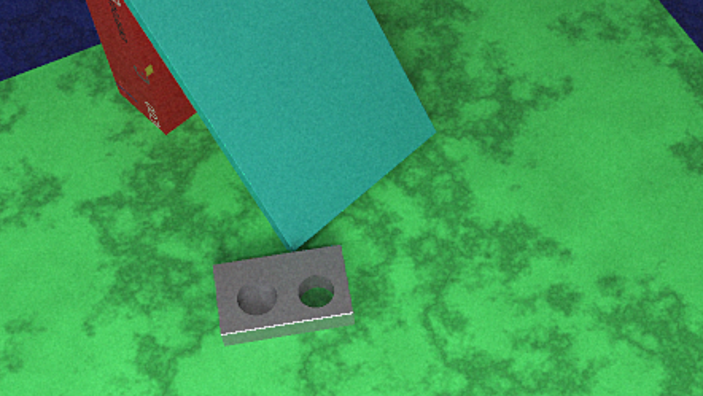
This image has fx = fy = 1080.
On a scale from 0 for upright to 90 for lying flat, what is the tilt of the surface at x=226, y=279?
90°
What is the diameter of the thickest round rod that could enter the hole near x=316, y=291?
2.2 cm
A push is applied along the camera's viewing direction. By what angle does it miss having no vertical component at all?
58°
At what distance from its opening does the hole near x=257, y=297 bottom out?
1.4 cm
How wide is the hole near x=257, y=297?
2.4 cm
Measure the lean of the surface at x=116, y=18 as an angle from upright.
0°
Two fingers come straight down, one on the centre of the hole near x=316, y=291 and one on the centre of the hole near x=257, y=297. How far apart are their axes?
3.6 cm
